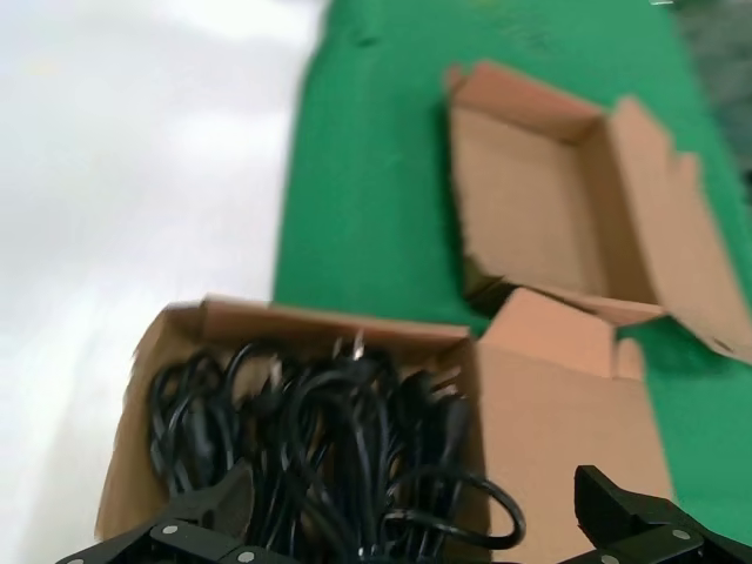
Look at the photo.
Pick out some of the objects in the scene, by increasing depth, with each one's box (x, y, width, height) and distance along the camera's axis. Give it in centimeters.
1. black power cable: [149, 341, 376, 221], 25.4 cm
2. brown cardboard box: [96, 289, 575, 275], 34.8 cm
3. brown cardboard box: [450, 62, 302, 300], 51.5 cm

